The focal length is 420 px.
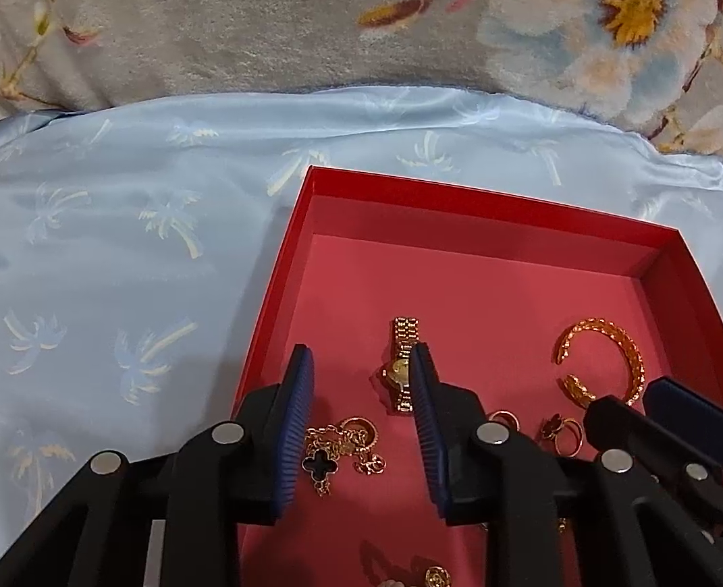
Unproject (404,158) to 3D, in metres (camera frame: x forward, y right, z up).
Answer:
(0.265, 0.029, 0.090)

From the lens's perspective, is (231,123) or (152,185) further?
(231,123)

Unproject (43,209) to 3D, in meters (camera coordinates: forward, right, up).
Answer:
(0.215, -0.214, 0.049)

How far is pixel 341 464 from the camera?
0.549 feet

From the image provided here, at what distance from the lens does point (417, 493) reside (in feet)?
0.532

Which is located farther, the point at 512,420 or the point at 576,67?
the point at 576,67

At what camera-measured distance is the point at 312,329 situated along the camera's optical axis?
0.679 feet

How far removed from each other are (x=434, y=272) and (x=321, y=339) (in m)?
0.078

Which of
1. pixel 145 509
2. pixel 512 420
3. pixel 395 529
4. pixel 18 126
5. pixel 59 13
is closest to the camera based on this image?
pixel 145 509

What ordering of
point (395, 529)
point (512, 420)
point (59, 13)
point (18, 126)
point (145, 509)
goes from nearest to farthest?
point (145, 509)
point (395, 529)
point (512, 420)
point (59, 13)
point (18, 126)

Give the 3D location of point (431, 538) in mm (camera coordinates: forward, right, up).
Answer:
(150, 28, -103)

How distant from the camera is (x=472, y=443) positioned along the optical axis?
79mm

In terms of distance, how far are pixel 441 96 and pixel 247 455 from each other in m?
0.300

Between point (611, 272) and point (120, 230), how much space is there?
0.322 metres

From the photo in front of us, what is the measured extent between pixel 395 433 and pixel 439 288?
89 millimetres

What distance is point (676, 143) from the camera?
1.120 feet

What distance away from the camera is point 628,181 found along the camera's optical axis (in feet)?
0.925

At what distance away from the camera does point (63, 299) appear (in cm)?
19.5

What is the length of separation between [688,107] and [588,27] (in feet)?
0.544

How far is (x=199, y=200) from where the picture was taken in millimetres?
243

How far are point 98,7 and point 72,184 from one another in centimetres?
14.8

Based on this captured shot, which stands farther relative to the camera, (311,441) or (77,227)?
(77,227)

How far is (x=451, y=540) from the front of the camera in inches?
5.88
